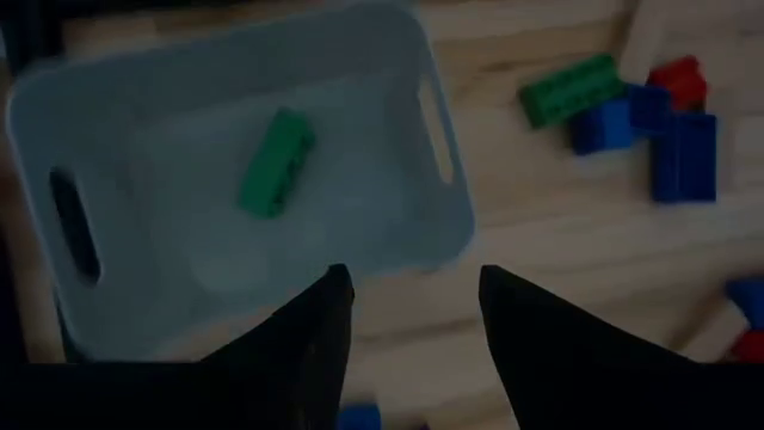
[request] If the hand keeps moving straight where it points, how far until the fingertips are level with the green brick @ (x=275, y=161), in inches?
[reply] ~5.0 in
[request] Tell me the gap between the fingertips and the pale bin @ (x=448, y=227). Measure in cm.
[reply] ~11.6 cm
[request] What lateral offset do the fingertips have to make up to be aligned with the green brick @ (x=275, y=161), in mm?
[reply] Left 75 mm
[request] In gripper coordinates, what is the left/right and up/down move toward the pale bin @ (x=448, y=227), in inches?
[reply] Right 1.0 in, then down 1.0 in
